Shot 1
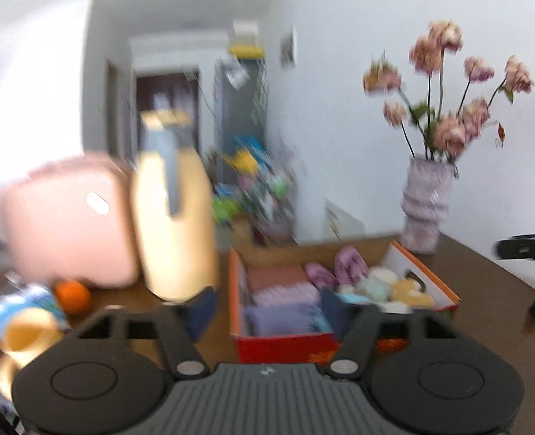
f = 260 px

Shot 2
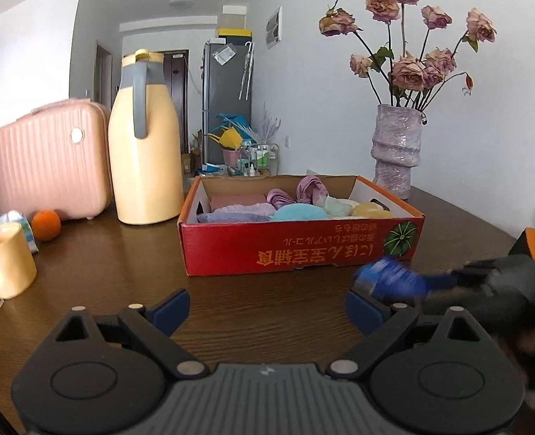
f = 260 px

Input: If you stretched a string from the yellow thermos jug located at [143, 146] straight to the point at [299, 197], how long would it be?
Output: ~11 in.
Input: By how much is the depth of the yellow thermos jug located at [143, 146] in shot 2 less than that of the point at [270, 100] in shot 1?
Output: 89 in.
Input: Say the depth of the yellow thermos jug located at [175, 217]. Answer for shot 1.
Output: ~15 in.
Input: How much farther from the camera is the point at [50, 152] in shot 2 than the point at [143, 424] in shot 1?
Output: 13 in.
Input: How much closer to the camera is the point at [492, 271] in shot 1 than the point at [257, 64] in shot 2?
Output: 80 in.
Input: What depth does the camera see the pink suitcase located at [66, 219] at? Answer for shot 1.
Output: ~14 in.
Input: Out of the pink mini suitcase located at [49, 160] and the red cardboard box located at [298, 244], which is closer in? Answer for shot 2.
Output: The red cardboard box.
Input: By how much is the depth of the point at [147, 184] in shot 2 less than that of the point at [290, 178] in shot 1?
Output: 67 in.
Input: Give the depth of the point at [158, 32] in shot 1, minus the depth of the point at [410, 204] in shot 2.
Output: 99 in.
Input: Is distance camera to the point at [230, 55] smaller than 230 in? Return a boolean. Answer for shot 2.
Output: True
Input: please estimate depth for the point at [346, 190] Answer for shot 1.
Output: ~55 in.
